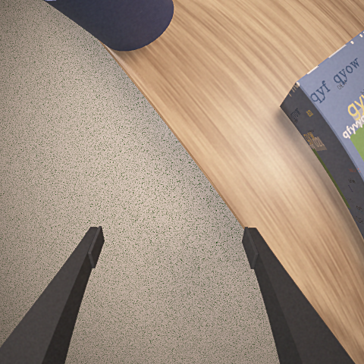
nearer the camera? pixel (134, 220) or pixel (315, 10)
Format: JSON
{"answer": "pixel (315, 10)"}
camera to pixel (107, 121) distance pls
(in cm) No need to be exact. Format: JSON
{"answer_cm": 96}
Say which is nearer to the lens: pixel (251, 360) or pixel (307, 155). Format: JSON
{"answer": "pixel (307, 155)"}
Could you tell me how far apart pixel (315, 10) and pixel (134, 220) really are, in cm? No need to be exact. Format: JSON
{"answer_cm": 92}
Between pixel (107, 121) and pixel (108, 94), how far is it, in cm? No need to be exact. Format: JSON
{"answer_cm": 12}
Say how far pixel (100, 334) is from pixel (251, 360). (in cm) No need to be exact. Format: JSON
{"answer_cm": 78}
